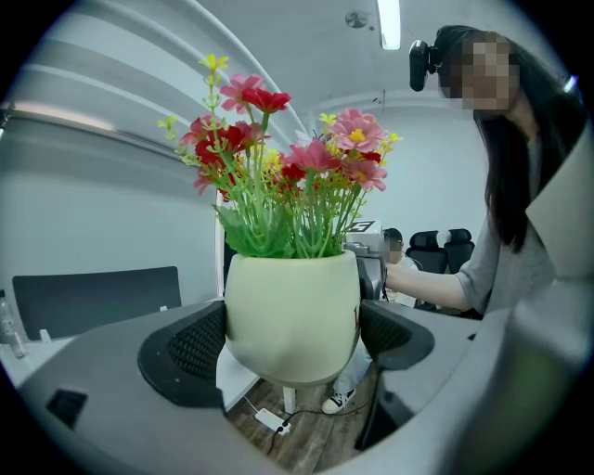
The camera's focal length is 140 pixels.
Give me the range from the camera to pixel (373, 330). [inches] The camera is 2.7 inches from pixel (373, 330).
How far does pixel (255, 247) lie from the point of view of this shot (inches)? About 3.0 inches.
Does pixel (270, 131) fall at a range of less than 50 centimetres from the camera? no
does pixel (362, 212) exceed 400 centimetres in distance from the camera no
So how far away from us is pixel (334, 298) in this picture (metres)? 0.065 metres, roughly.
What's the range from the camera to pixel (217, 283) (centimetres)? Pixel (217, 283) sits about 107.8 centimetres away.
